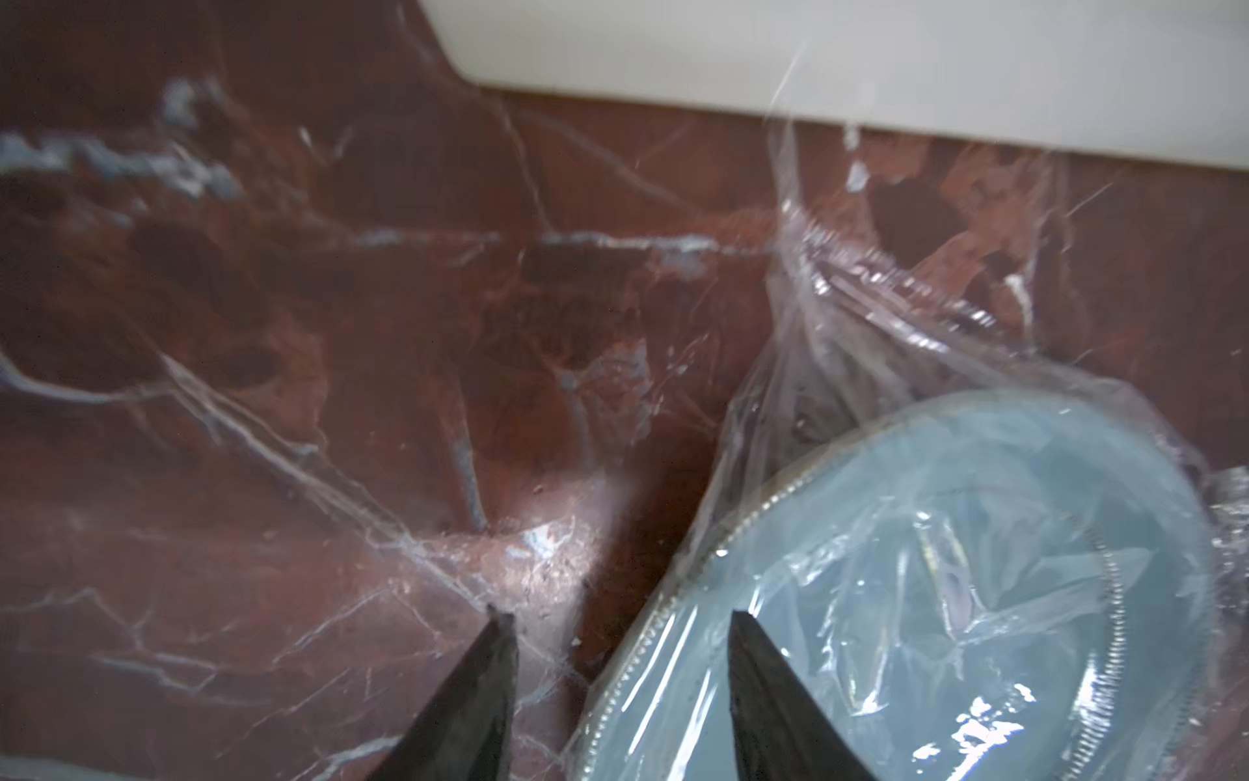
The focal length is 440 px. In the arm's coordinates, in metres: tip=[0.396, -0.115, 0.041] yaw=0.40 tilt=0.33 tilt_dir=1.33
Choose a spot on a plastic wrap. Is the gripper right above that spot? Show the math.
Plastic wrap: at (973, 535)
Going straight down, the gripper lands at: (601, 557)
Error right in the picture ≈ 0.111 m
Error up in the picture ≈ 0.000 m
Picture right, in the arm's axes = (cos(yaw), sin(yaw)) = (cos(0.40), sin(0.40)) = (0.921, 0.389)
Picture up, in the arm's axes = (-sin(yaw), cos(yaw)) = (-0.389, 0.921)
Move = error right × picture right + error up × picture up = 0.111 × (0.921, 0.389) + 0.000 × (-0.389, 0.921) = (0.102, 0.043) m
New position = tip + move = (0.396, -0.115) + (0.102, 0.043) = (0.498, -0.072) m
Distance to move = √(0.102² + 0.043²) = 0.111 m
Lined up (within 0.02 m)? 0.111 ≥ 0.02, so no
